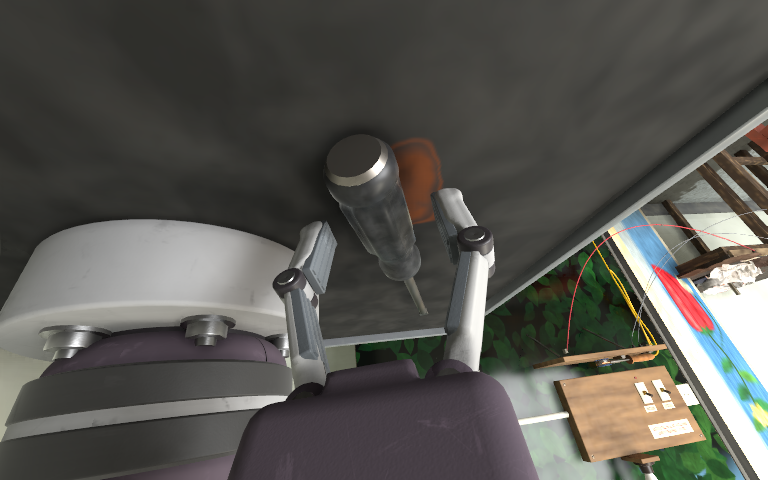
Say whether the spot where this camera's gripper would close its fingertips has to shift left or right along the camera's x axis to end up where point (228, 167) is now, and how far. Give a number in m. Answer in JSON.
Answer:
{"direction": "left", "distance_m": 0.066}

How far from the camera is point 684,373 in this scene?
3.892 feet

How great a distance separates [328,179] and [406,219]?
0.144 feet

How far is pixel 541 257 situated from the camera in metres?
0.256

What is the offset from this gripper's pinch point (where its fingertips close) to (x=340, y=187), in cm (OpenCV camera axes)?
(-1.5, -1.7, -2.3)

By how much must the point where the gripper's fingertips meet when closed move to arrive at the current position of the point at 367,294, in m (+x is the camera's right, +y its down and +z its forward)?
(-0.015, 0.056, 0.152)

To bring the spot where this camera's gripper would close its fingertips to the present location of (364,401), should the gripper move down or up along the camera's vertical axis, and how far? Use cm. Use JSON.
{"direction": "down", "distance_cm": 3.3}

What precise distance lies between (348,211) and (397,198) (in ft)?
0.071

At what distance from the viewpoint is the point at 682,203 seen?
218.4 cm

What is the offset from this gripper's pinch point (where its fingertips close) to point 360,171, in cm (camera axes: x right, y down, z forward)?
(-0.7, -2.2, -2.7)

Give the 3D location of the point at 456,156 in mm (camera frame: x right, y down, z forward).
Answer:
(34, -39, 135)

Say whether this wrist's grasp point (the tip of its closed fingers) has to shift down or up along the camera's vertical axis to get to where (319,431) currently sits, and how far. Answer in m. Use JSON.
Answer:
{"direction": "down", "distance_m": 0.038}

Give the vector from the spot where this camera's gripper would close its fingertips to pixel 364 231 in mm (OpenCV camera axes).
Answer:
(-8, -1, 1)

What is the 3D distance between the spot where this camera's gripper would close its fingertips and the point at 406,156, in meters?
0.038

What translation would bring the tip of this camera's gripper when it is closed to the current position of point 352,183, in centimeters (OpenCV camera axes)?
(-1.0, -1.8, -2.6)

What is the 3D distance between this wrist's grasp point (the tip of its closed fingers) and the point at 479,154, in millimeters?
60

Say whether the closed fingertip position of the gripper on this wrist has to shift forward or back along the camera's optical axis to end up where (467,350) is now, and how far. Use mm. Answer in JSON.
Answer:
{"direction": "back", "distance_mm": 58}

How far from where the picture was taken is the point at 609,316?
1.288 m

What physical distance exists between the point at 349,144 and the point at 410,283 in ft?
0.439

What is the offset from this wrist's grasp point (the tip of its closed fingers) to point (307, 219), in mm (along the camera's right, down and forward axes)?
(-42, -9, 34)
